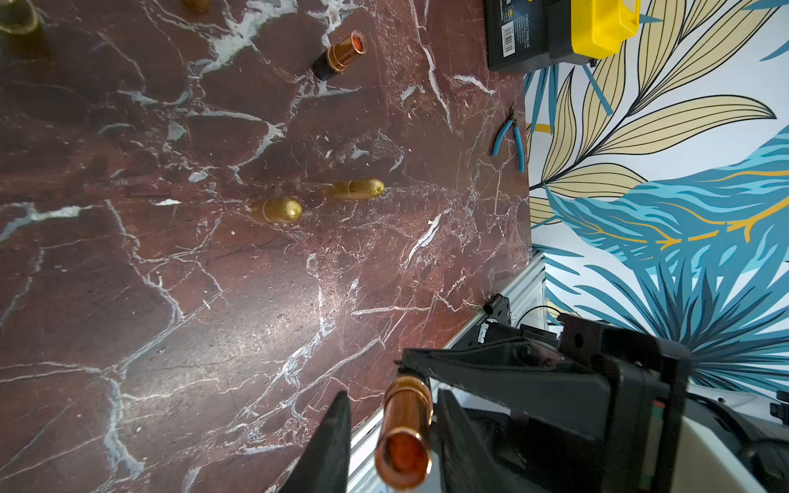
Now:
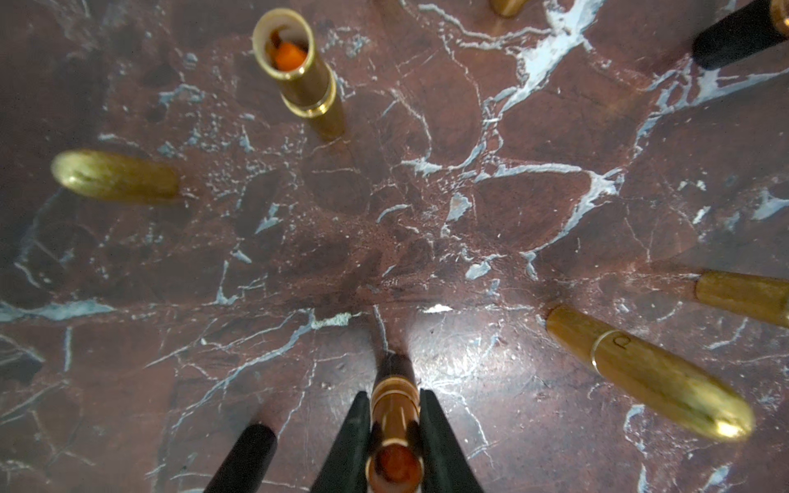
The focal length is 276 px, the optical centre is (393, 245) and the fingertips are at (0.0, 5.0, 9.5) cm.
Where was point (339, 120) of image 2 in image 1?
[41, 43]
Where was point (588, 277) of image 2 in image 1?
[274, 183]
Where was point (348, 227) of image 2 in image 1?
[66, 135]
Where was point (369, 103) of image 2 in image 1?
[76, 37]
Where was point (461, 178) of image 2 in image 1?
[175, 111]
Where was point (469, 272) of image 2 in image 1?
[191, 177]
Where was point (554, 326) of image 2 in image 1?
[258, 210]
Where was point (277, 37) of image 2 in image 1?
out of view
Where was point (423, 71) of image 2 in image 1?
[129, 27]
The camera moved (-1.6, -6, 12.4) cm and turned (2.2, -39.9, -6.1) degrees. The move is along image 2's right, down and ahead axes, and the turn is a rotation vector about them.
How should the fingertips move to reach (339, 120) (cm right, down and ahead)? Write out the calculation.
In image 1: (41, 43)
Lens distortion: small, but non-square pixels can throw off triangulation
Depth by eye ≈ 12.0 cm
Right of the camera ≈ -2.4 cm
Down from the camera ≈ -5.1 cm
Offset = (right, down, depth) − fingertips = (-2.4, -5.1, 12.0) − (0.0, 5.0, 9.5) = (-2.4, -10.1, 2.5) cm
Between the fingers? no
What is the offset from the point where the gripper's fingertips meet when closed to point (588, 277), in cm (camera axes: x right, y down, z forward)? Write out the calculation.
In image 1: (274, 183)
Lens distortion: small
Corrected for the turn = (274, 183) rotated by (-2.2, 39.9, 6.1) degrees = (481, 195)
Shift in x = 481 − 588 = -107 px
Pixels from centre = 481 − 393 = 88 px
Depth = (focal length × move right − pixels from centre × move ahead) / shift = (276 × (-1.6) − 88 × 12.4) / (-107) = (-441.6 − 1091.2) / (-107) = -1532.8 / (-107) = 14.3 cm
Right of the camera = (x − centre x) × depth / focal length = (588 − 393) × 14.3 / 276 = 10.1 cm
Down from the camera = (y − centre y) × depth / focal length = (277 − 245) × 14.3 / 276 = 1.7 cm
Offset = (right, down, depth) − fingertips = (10.1, 1.7, 14.3) − (0.0, 5.0, 9.5) = (10.1, -3.3, 4.8) cm
Between the fingers? no
